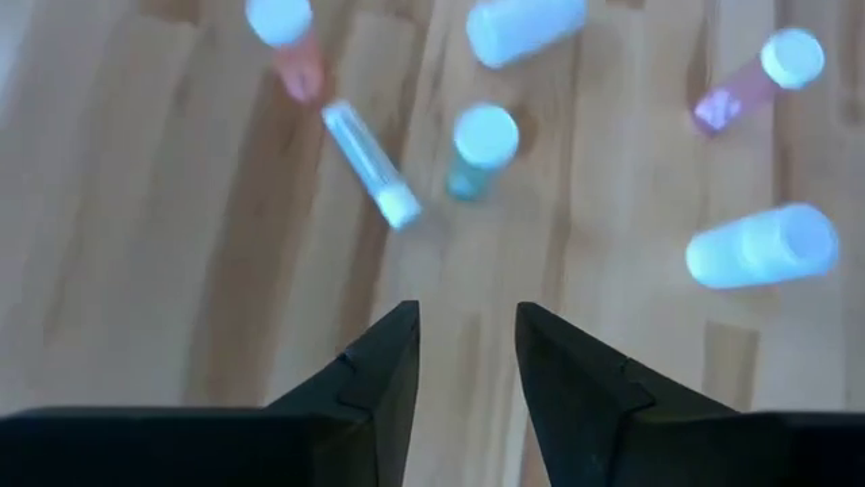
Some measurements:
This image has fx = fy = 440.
[INFO] distance, fingertips to the white cap at (479, 146): 9.8 cm
